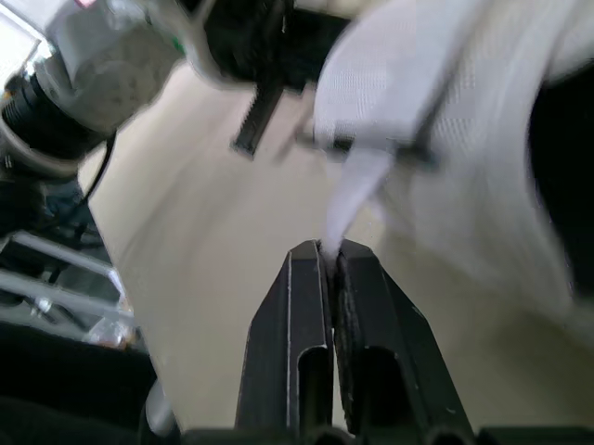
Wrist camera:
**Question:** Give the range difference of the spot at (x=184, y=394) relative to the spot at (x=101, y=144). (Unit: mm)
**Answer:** -66 mm

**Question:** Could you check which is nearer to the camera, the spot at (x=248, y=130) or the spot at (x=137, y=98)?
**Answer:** The spot at (x=248, y=130)

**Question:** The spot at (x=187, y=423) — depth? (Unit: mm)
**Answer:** 175 mm

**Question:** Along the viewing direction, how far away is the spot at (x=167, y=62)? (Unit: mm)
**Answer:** 226 mm

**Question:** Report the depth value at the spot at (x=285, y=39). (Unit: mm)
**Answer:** 176 mm

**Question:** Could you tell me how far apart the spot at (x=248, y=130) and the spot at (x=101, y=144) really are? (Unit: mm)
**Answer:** 128 mm

